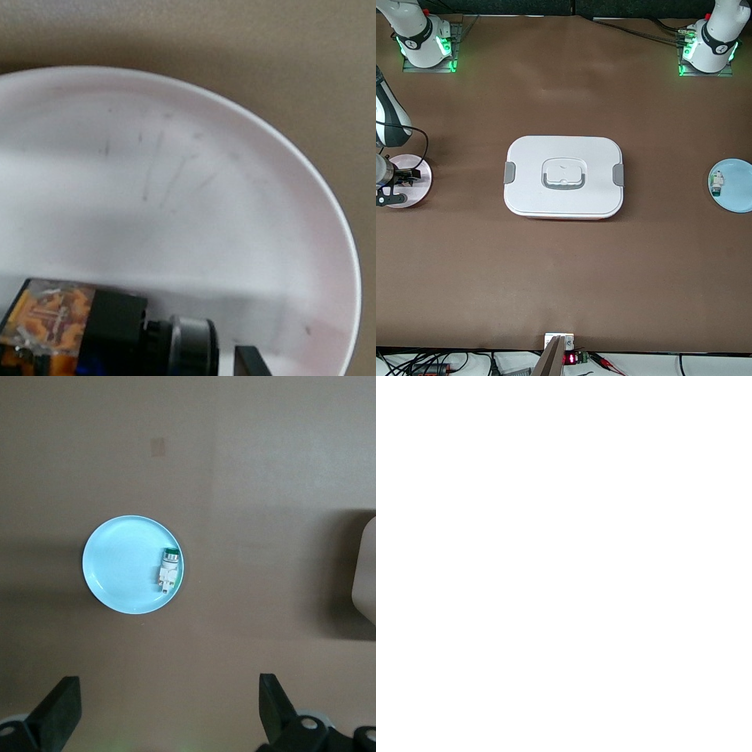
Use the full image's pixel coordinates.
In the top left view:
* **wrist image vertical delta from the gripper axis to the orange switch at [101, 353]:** up by 17 millimetres
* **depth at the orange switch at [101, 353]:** 130 millimetres
